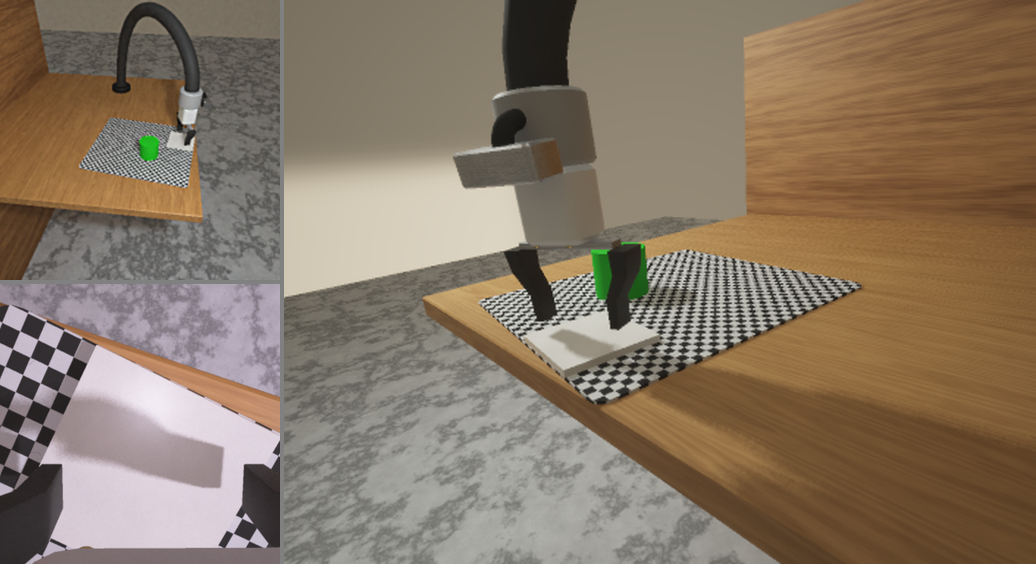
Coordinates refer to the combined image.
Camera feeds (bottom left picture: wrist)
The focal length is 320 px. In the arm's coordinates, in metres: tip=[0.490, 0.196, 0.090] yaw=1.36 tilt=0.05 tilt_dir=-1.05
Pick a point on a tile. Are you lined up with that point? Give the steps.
Tile: pixel (149, 461)
Spot straight below the gripper: (151, 472)
Gap right in the picture ≈ -0.001 m
Gap up in the picture ≈ 0.006 m
Picture right, in the arm's axes = (cos(yaw), sin(yaw)) = (cos(1.36), sin(1.36)) = (0.209, 0.978)
Picture up, in the arm's axes = (-sin(yaw), cos(yaw)) = (-0.978, 0.209)
Move = gap right * picture right + gap up * picture up = -0.001 * (0.209, 0.978) + 0.006 * (-0.978, 0.209) = (-0.006, 0.000) m
Target = tip + move = (0.490, 0.196) + (-0.006, 0.000) = (0.484, 0.196) m
Distance to move = sqrt((-0.006)^2 + 0.000^2) = 0.006 m
Lined up (within 0.02 m)? 0.006 < 0.02, so yes
